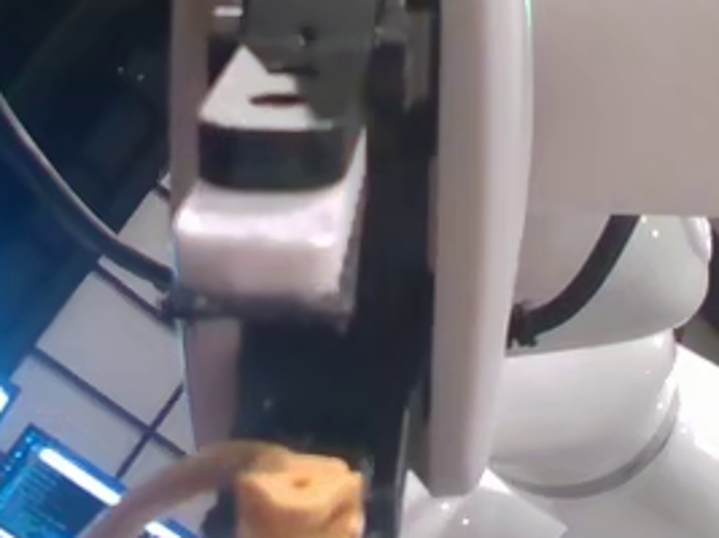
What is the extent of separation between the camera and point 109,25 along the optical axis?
10.930ft

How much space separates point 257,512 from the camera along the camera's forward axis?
12.9 cm

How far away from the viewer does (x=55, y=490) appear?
110.60 inches

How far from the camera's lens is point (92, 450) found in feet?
10.790

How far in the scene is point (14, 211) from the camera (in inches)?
127.40

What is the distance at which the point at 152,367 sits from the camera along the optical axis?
11.073 feet

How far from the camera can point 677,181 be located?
0.256 m

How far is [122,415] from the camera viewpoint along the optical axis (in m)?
3.321

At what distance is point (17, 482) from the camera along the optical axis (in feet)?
9.094
